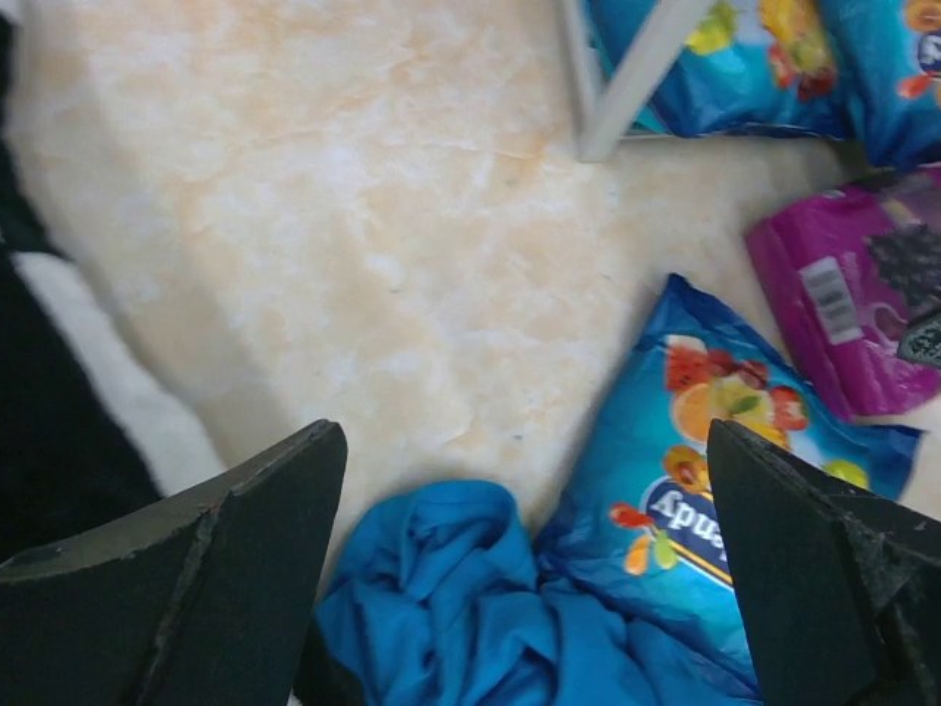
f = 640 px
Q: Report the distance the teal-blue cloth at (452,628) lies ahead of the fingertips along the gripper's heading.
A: I'd say 1.2 centimetres.
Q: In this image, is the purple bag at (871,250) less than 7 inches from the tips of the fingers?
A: No
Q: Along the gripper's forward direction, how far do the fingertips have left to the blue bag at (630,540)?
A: Approx. 5.3 centimetres.
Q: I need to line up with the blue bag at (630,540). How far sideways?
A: It's 5.3 centimetres right.
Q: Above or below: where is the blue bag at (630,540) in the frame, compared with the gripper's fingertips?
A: In the frame, the blue bag at (630,540) is below the gripper's fingertips.
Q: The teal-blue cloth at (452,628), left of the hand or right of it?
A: Left for the teal-blue cloth at (452,628).
